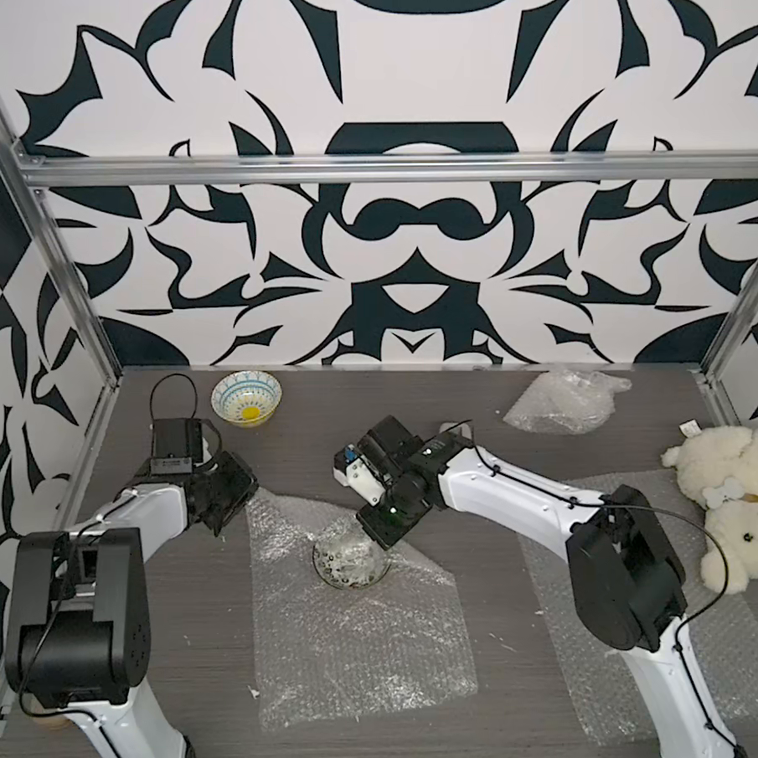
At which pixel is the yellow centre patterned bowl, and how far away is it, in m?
(248, 398), 1.160 m
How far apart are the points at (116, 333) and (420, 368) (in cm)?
58.8
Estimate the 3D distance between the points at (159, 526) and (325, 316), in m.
0.63
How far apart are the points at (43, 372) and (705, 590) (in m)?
1.09
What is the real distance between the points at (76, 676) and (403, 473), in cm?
38.3
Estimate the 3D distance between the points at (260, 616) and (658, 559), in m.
0.56
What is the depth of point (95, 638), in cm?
48.7
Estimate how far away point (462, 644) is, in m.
0.89
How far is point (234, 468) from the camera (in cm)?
88.3
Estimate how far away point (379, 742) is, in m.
0.81
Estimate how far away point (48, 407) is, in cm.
106.3
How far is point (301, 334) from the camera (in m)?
1.22
